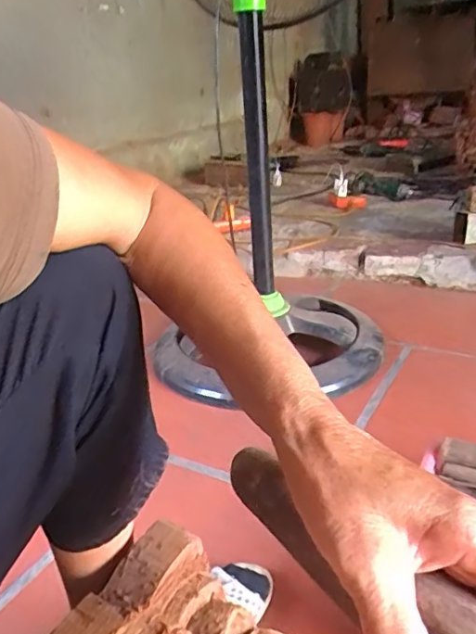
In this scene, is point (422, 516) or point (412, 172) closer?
point (422, 516)

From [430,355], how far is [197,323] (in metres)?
0.910

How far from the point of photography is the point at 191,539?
1.399 ft

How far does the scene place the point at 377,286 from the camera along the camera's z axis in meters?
1.520

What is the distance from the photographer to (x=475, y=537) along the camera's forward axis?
0.206 metres

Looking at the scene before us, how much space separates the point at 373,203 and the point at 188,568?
190.2 centimetres

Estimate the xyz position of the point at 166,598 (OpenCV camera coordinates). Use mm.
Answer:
(-52, 205, 394)

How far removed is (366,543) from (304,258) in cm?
142.0

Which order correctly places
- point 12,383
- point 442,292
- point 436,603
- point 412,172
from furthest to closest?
point 412,172 → point 442,292 → point 12,383 → point 436,603

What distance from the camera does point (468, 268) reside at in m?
1.389

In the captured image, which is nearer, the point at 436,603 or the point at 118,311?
the point at 436,603

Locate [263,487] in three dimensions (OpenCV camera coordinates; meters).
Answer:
(0.014, 0.094, 0.300)

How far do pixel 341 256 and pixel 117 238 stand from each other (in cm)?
125.9

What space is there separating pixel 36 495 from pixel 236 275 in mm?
190

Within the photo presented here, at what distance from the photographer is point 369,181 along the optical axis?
212.2cm

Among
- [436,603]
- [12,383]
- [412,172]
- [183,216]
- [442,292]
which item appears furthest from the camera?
[412,172]

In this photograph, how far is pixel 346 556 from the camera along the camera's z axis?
0.691ft

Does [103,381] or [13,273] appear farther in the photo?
[103,381]

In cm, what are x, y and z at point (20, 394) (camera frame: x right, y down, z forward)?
(-13.0, 4.6, 32.4)

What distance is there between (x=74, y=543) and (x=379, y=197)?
1912 millimetres

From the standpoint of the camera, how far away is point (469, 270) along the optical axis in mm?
1387

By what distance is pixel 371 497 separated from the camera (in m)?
0.221

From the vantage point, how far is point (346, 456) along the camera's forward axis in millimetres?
234
